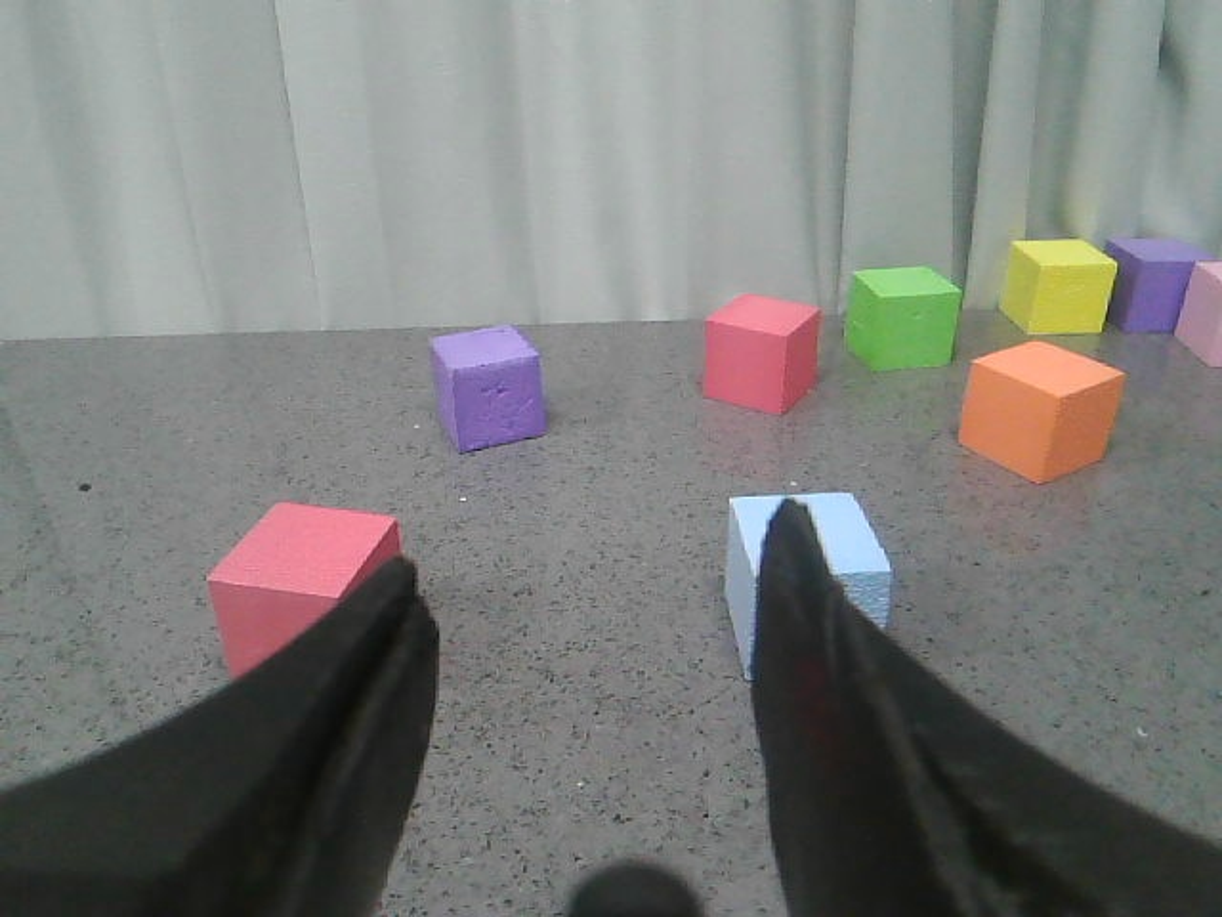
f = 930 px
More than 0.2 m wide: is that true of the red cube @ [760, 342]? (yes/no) no
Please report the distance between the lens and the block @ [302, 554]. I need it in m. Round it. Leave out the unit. 0.41
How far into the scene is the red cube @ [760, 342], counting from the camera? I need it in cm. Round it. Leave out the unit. 63
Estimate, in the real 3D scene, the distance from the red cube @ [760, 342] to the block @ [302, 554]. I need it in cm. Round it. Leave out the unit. 34
